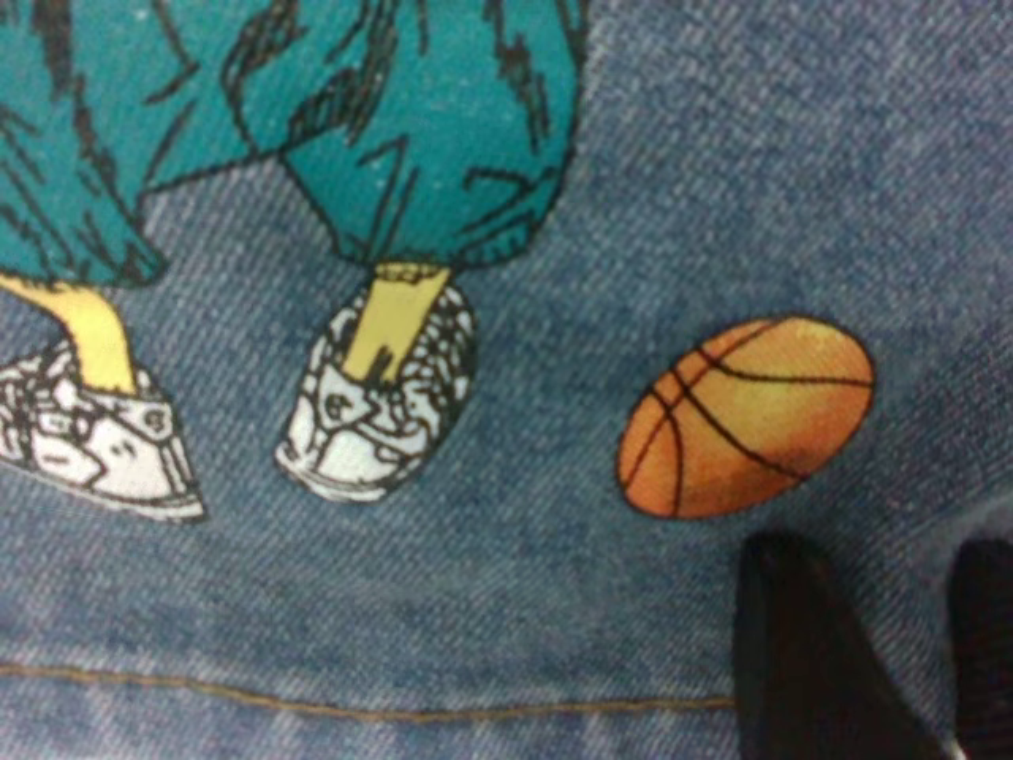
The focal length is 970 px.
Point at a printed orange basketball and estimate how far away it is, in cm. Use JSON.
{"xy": [744, 415], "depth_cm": 10.2}
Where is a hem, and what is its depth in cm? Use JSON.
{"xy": [366, 714], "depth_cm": 12.2}
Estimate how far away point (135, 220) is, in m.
0.086
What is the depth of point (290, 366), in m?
0.096
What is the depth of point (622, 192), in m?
0.088
